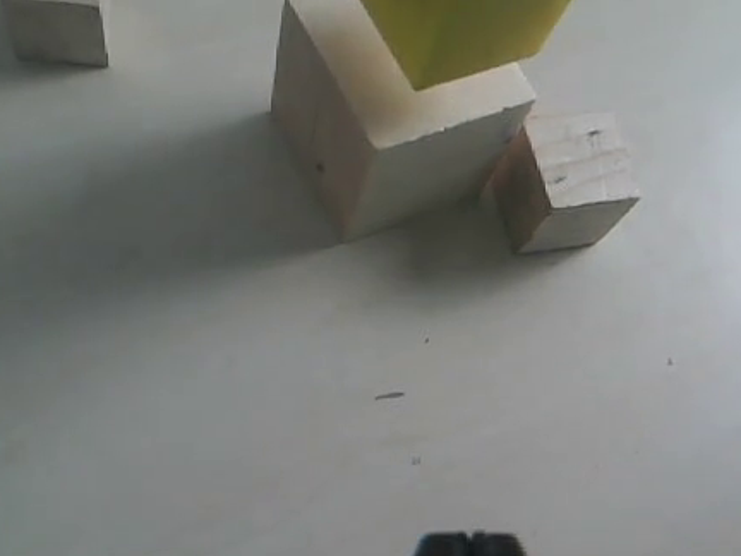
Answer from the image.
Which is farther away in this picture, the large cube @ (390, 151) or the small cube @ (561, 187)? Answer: The small cube.
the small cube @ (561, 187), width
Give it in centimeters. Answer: About 7.4 cm.
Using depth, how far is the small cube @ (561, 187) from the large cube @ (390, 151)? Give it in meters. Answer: About 0.090 m.
